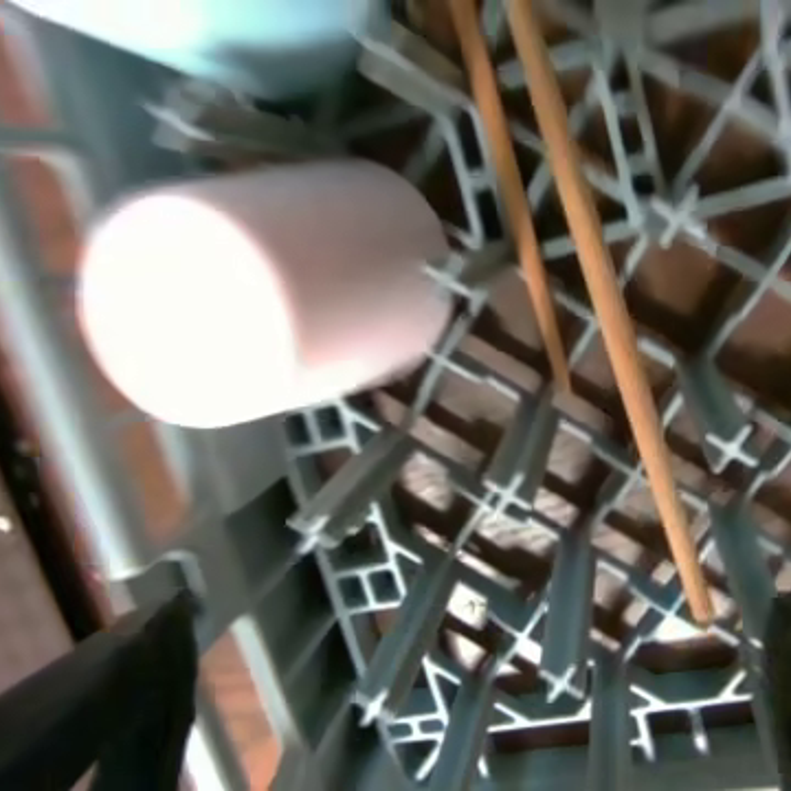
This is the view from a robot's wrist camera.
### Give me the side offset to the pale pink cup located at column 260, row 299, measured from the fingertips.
2.0 inches to the left or so.

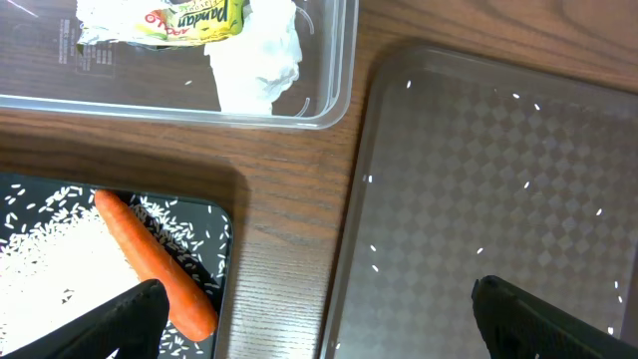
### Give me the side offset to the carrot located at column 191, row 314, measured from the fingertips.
3.9 inches to the left or so.

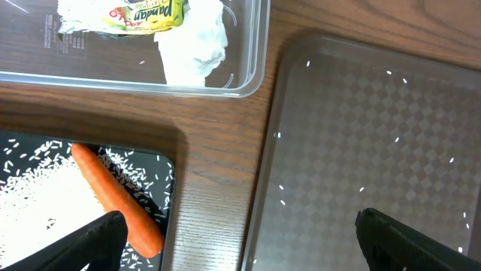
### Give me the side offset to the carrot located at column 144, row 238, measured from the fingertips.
3.9 inches to the left or so.

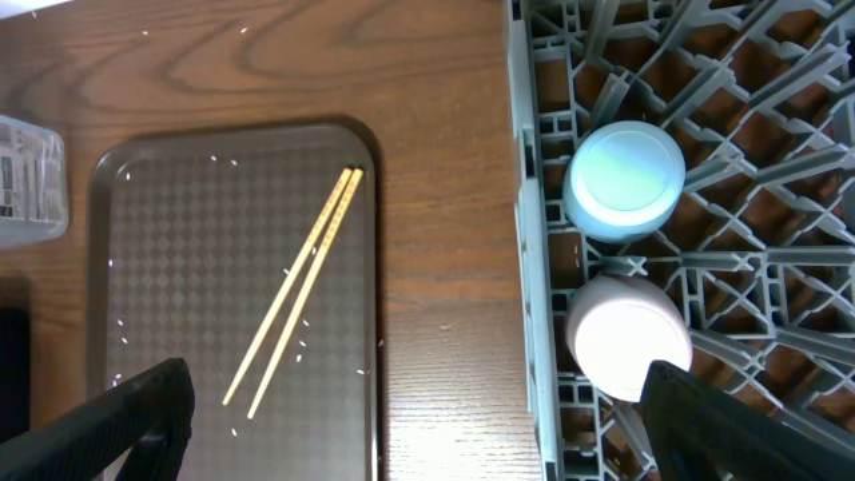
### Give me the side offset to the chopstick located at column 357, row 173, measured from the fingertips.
2.3 inches to the left or so.

